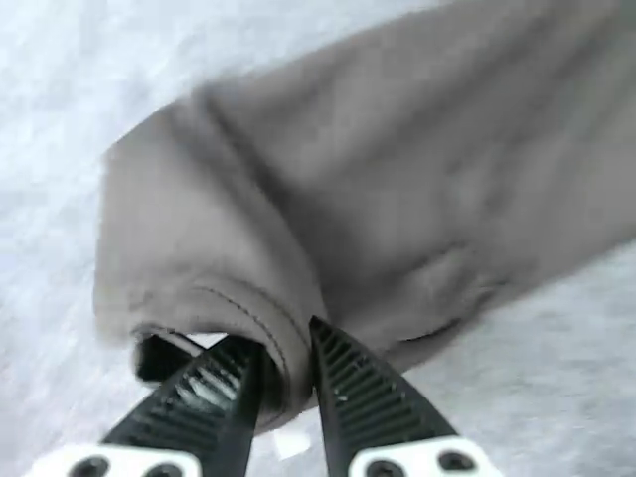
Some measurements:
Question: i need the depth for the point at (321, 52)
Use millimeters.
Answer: It's 186 millimeters away.

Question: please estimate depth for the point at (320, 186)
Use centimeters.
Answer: The depth is 19.5 centimeters.

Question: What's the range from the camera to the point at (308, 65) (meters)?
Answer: The point at (308, 65) sits about 0.186 meters away.

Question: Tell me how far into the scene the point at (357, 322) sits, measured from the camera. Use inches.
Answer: I'd estimate 7.9 inches.

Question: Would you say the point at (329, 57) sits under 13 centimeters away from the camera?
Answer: No

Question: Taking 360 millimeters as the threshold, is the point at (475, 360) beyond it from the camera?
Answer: No

